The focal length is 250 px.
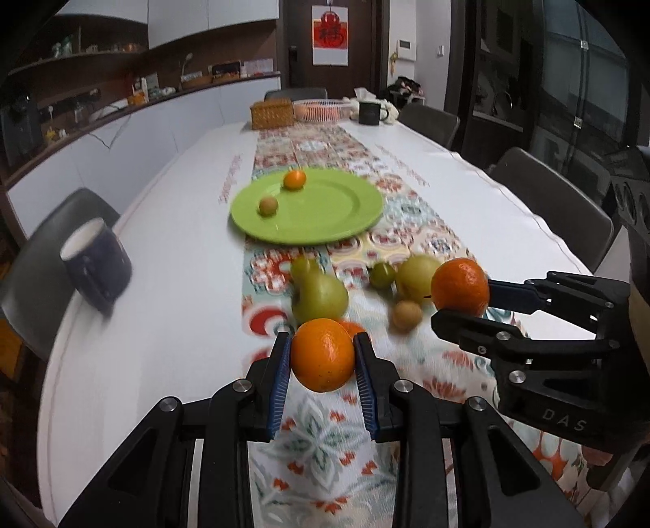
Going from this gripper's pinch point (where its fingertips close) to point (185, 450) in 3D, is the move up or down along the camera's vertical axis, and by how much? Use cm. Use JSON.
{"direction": "down", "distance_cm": 1.9}

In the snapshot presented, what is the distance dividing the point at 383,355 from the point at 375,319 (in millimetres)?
36

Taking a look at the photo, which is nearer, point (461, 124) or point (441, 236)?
point (441, 236)

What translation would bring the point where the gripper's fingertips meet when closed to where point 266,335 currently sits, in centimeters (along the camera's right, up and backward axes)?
(-4.8, -1.8, -8.1)

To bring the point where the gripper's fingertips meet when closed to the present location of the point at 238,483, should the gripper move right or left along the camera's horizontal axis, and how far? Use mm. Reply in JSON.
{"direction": "left", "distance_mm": 19}

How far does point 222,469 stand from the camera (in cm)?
4.2

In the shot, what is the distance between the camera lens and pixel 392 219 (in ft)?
1.11

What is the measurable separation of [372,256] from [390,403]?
8.90 inches

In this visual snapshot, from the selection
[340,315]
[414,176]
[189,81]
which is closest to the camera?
[340,315]

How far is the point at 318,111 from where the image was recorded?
807 millimetres

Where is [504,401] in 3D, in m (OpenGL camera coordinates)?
(0.070, -0.048, -0.068)

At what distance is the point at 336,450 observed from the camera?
0.14m

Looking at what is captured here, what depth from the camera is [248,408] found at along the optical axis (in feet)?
0.23

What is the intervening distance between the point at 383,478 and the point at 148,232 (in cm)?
44.0

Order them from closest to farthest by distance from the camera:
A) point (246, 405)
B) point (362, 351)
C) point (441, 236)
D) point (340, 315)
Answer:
point (246, 405), point (362, 351), point (340, 315), point (441, 236)

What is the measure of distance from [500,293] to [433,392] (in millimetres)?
94

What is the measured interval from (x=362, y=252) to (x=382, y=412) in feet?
0.77

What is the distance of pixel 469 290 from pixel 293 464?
160 millimetres

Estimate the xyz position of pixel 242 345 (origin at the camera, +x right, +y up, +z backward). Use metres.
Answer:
(-0.069, -0.060, -0.204)

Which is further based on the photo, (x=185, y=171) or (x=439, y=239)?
(x=185, y=171)

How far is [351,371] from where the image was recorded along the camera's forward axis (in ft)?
0.34

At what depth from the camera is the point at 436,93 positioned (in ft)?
4.83

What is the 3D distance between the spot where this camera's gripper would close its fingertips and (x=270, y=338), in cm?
9.3

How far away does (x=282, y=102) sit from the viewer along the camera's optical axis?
2.523 feet

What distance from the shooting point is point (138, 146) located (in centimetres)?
98.8

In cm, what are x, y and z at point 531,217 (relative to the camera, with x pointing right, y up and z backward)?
(43.6, 12.1, -37.5)
